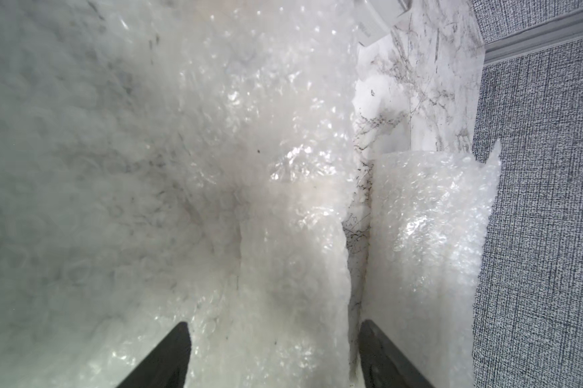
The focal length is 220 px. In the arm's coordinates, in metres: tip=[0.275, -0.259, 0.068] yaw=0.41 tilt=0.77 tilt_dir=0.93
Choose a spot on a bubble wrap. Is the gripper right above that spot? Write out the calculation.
Bubble wrap: at (433, 190)
Going straight down, the gripper lands at: (210, 283)
Error right in the picture ≈ 0.181 m
Error up in the picture ≈ 0.049 m
Picture right, in the arm's axes = (cos(yaw), sin(yaw)) = (cos(0.41), sin(0.41)) = (0.917, 0.399)
Picture up, in the arm's axes = (-sin(yaw), cos(yaw)) = (-0.399, 0.917)
Move = error right · picture right + error up · picture up = 0.181 · (0.917, 0.399) + 0.049 · (-0.399, 0.917) = (0.146, 0.117) m
New position = tip + move = (0.275, -0.259) + (0.146, 0.117) = (0.421, -0.142) m
Distance to move = √(0.146² + 0.117²) = 0.187 m
Lined up (within 0.02 m)? 0.187 ≥ 0.02, so no
